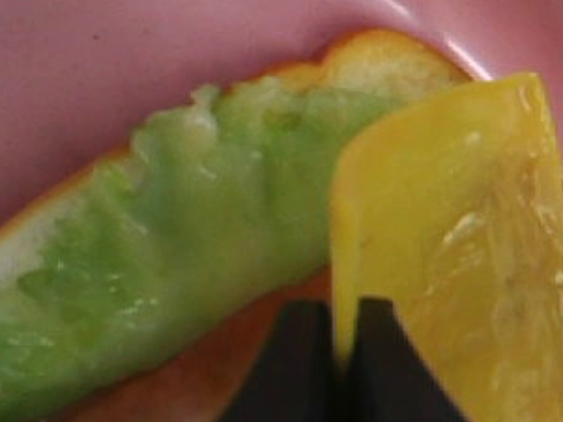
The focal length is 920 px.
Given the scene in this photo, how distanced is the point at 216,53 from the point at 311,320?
0.290ft

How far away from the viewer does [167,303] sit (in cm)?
15.9

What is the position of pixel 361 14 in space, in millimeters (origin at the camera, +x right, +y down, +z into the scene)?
(17, -41, 189)

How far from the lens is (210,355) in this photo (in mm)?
157

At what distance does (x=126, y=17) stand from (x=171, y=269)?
53 millimetres

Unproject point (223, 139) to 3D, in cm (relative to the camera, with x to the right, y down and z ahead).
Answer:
(-1.0, -1.3, 16.3)

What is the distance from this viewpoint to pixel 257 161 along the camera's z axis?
0.164m

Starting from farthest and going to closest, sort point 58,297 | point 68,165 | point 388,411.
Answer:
point 68,165 → point 58,297 → point 388,411

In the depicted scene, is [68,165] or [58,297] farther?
[68,165]

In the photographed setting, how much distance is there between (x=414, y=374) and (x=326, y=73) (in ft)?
0.283

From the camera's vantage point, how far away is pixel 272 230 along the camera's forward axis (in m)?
0.162

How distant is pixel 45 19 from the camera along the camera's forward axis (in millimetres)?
175

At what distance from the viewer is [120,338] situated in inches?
6.21

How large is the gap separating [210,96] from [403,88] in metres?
0.038

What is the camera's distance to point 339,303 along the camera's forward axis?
114 mm

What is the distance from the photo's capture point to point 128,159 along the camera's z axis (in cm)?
15.9

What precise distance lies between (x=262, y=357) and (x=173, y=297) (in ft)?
0.196

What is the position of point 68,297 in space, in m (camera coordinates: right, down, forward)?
(-0.035, 0.014, 0.156)

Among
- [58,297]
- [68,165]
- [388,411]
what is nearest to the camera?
[388,411]

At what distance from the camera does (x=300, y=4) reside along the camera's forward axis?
7.38 inches

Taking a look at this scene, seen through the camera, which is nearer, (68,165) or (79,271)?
(79,271)

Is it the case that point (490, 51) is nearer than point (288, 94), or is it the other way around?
point (288, 94)

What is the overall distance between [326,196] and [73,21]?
6.0 cm
